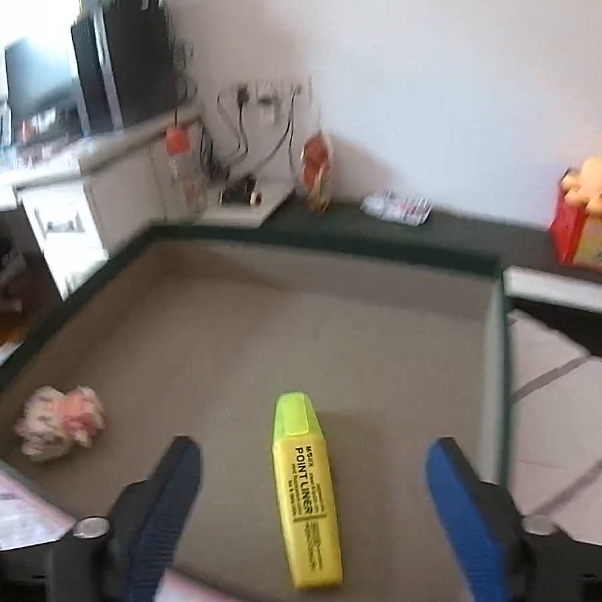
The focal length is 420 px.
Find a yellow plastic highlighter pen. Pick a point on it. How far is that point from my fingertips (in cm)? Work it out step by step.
Where the fingertips would meet: pixel (315, 454), depth ≈ 12.9 cm
Yellow plastic highlighter pen: pixel (304, 500), depth ≈ 18.0 cm
Ahead = object depth - fingertip depth = 18.0 - 12.9 = 5.1 cm
Right of the fingertips ≈ -0.4 cm
Down from the fingertips ≈ 3.7 cm
Straight-line distance = √(ahead² + right² + down²) = √(5.1² + (-0.4)² + 3.7²) = 6.3 cm
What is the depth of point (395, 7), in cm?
82.2
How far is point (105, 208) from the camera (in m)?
0.912
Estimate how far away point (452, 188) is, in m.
1.113
